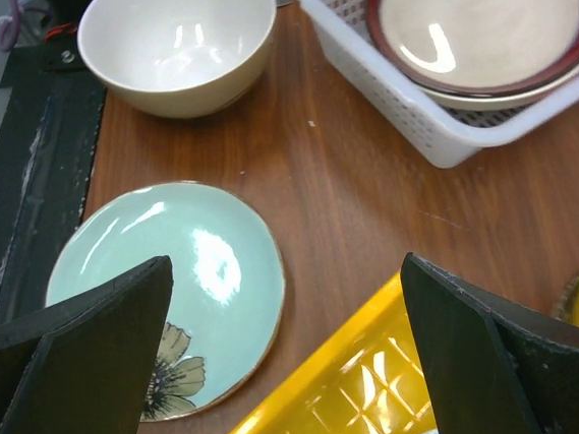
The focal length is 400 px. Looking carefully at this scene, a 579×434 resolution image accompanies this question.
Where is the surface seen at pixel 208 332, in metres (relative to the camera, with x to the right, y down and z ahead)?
(-0.065, 0.092, 0.317)

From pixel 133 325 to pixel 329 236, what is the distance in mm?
256

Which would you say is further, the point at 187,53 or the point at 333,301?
the point at 187,53

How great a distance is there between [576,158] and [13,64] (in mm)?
618

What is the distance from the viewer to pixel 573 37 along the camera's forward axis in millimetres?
332

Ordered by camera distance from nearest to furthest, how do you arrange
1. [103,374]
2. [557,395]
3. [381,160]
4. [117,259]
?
[557,395] < [103,374] < [117,259] < [381,160]

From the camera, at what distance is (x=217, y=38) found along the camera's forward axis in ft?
1.390

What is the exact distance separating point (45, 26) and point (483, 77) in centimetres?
50.8

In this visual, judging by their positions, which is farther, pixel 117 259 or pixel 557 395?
pixel 117 259

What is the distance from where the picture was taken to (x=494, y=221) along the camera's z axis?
35.1 cm

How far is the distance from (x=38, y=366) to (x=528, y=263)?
1.177ft

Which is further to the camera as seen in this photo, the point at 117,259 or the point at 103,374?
the point at 117,259

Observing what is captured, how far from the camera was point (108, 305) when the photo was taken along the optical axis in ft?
0.320

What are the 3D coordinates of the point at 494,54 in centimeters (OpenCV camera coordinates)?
(17.5, -14.0, 34.0)

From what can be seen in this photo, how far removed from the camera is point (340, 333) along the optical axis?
25.9cm

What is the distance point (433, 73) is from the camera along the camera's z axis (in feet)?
1.130

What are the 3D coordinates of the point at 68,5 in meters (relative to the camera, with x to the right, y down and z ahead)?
(-0.257, -0.246, 0.459)

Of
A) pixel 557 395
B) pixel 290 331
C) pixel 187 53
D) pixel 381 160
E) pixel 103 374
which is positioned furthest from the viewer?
pixel 187 53

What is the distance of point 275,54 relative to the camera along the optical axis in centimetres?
45.5

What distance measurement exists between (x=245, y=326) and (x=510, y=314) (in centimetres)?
24.8

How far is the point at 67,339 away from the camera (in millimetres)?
80

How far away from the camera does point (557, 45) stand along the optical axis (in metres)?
0.332

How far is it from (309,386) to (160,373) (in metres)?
0.121
